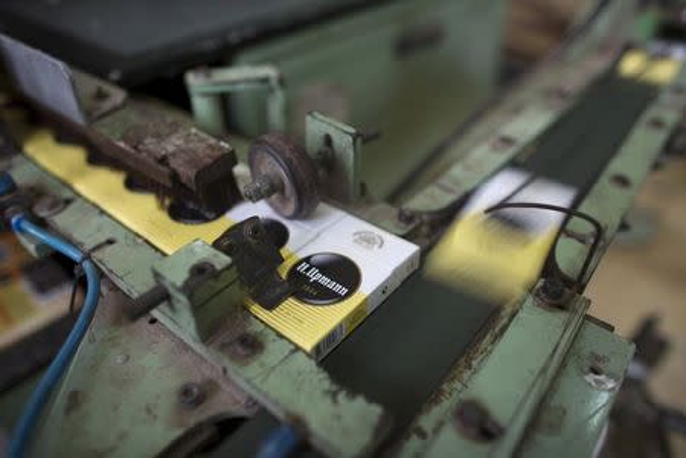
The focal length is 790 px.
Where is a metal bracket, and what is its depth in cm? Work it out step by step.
Position in the image: (232, 83)
Edges: (189, 95), (282, 92)
Size in pixels = sqrt((282 - 189)^2 + (95 - 92)^2) = 93 px
Real size ≈ 8.1 cm
Depth = focal length * real size / size in pixels = 790 * 8.1 / 93 = 68.8 cm
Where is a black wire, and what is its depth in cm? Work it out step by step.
Position in the image: (567, 212)
Edges: (497, 203), (596, 249)
Size in pixels = sqrt((596 - 497)^2 + (249 - 203)^2) = 109 px
Real size ≈ 7.9 cm
Depth = focal length * real size / size in pixels = 790 * 7.9 / 109 = 57.3 cm
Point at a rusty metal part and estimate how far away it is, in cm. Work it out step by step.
Position in the image: (169, 154)
Edges: (101, 119), (238, 193)
Size in pixels = sqrt((238 - 101)^2 + (193 - 119)^2) = 156 px
Real size ≈ 11.9 cm
Depth = focal length * real size / size in pixels = 790 * 11.9 / 156 = 60.3 cm
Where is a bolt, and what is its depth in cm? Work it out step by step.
Position in the image: (476, 422)
Edges: (458, 408), (497, 437)
Size in pixels = sqrt((497 - 458)^2 + (437 - 408)^2) = 49 px
Real size ≈ 3.0 cm
Depth = focal length * real size / size in pixels = 790 * 3.0 / 49 = 48.4 cm
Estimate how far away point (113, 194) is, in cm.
64.3
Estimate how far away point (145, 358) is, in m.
0.537
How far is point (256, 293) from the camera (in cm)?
54.1
